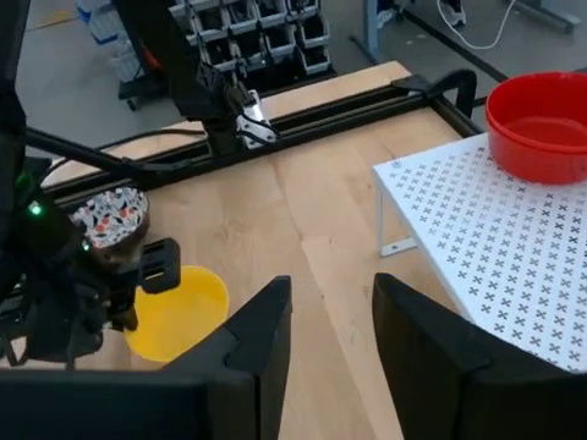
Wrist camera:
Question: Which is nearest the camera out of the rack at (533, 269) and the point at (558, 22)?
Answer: rack at (533, 269)

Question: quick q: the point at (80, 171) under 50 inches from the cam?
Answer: yep

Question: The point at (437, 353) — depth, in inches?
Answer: 2.7

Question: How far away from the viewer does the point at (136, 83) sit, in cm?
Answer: 264.6

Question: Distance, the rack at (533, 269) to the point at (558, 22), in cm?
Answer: 296.9

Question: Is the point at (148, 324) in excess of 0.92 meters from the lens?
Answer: nope

